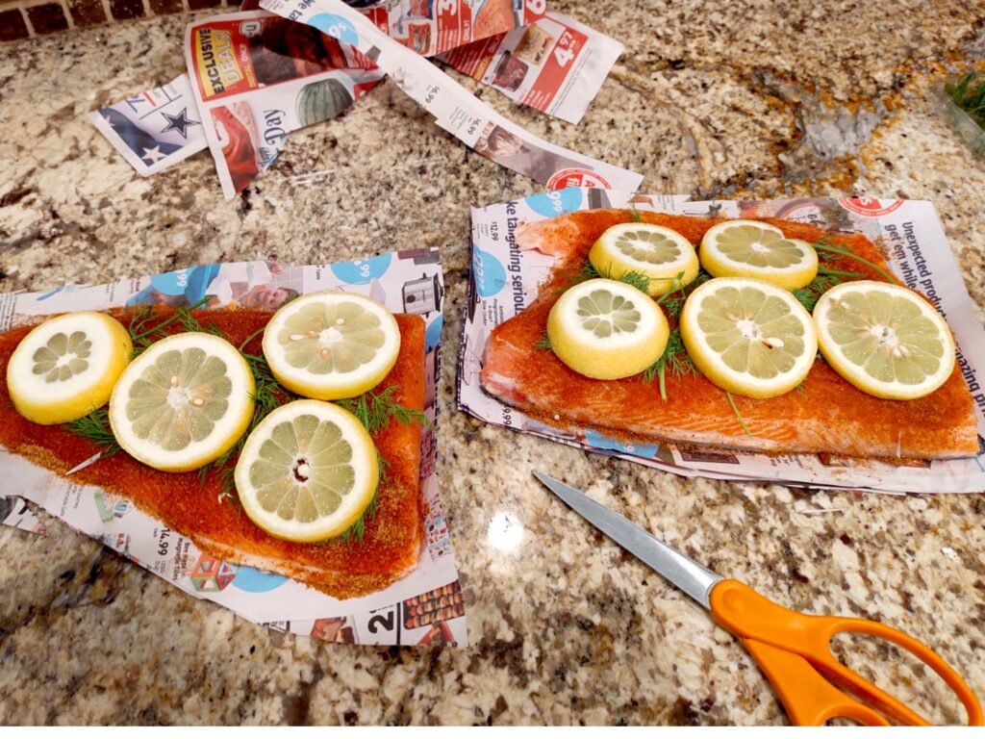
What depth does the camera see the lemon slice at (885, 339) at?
Approx. 16.7in.

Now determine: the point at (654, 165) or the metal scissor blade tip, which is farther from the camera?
The point at (654, 165).

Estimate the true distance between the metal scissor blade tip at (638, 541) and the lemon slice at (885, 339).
Approx. 5.9in.

